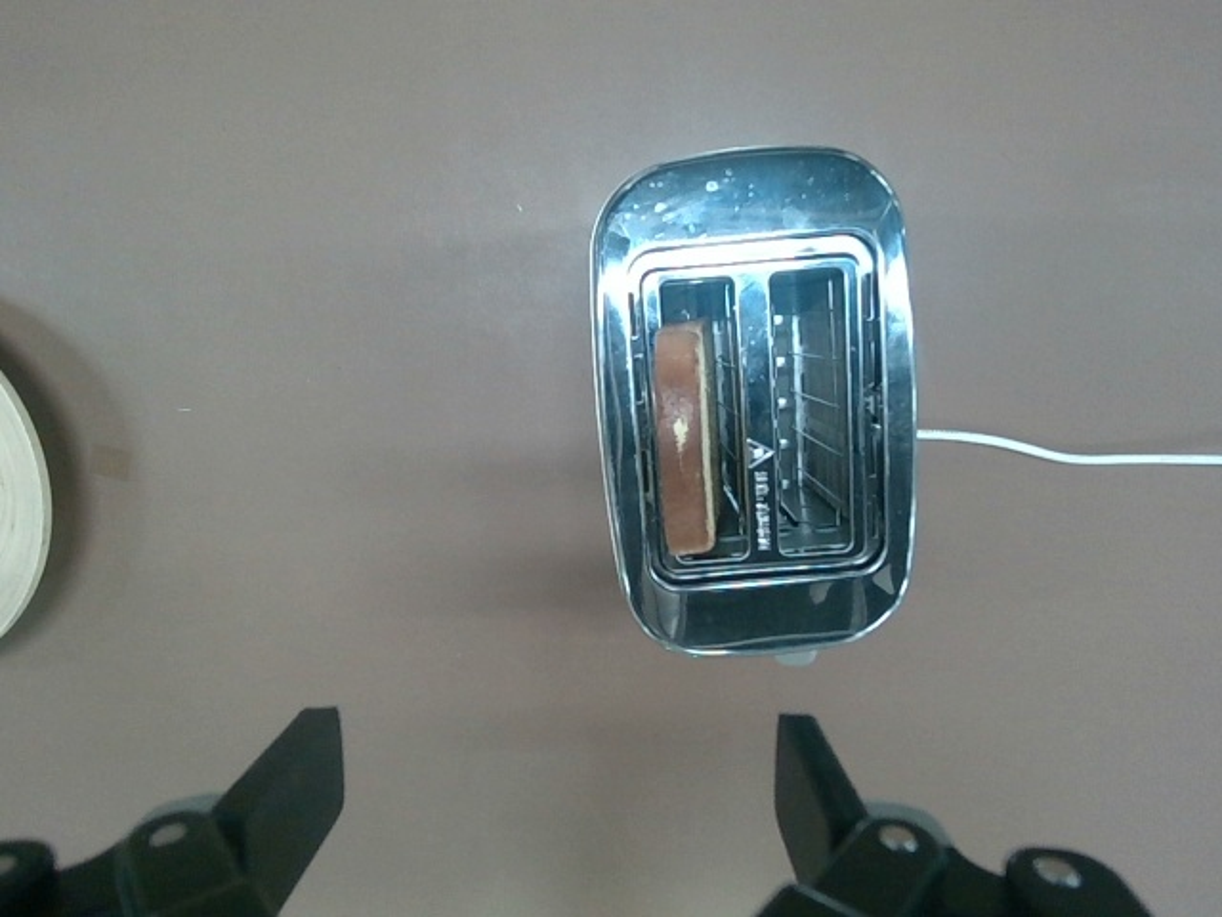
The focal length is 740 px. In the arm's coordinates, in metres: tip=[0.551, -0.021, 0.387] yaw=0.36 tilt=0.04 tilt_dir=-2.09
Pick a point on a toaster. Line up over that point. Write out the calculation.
Toaster: at (755, 449)
Where the gripper would land: (605, 517)
Error right in the image ≈ 0.074 m
Error up in the image ≈ 0.035 m
Image right, in the arm's axes = (cos(yaw), sin(yaw)) = (cos(0.36), sin(0.36)) = (0.936, 0.352)
Image up, in the arm's axes = (-sin(yaw), cos(yaw)) = (-0.352, 0.936)
Move = error right * image right + error up * image up = 0.074 * (0.936, 0.352) + 0.035 * (-0.352, 0.936) = (0.057, 0.059) m
Target = tip + move = (0.551, -0.021) + (0.057, 0.059) = (0.608, 0.038) m
Length of the move = sqrt(0.057^2 + 0.059^2) = 0.082 m
Lined up before the move (within 0.02 m)? 0.082 >= 0.02, so no
